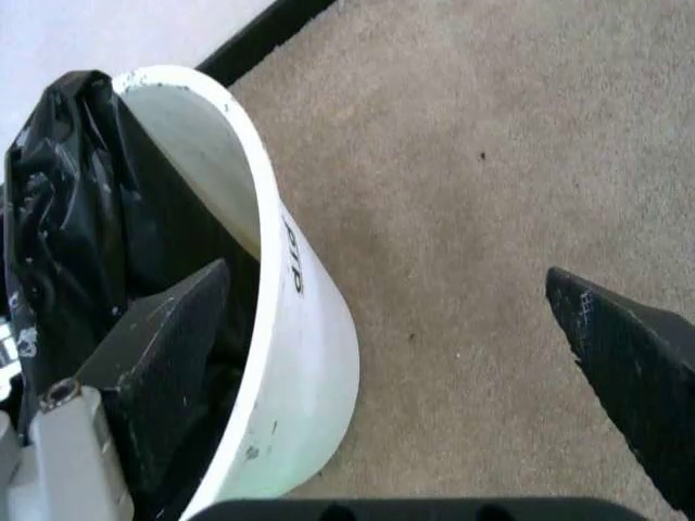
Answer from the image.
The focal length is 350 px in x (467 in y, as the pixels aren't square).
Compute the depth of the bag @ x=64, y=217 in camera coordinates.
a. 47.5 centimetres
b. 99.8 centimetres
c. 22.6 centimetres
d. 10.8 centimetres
c

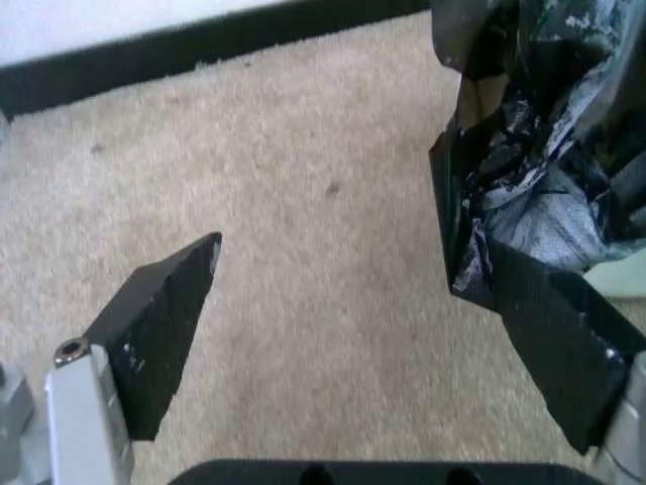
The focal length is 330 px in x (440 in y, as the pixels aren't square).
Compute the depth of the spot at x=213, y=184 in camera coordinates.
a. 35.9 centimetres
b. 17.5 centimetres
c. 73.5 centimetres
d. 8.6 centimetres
a

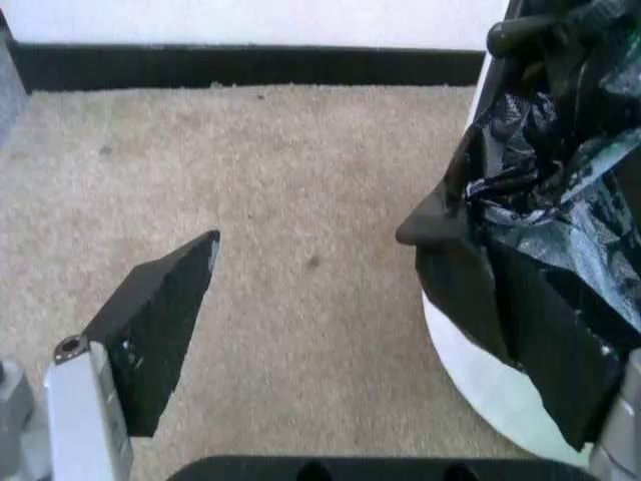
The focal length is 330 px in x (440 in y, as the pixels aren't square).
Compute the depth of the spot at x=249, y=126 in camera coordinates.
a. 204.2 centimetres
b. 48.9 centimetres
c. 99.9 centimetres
b

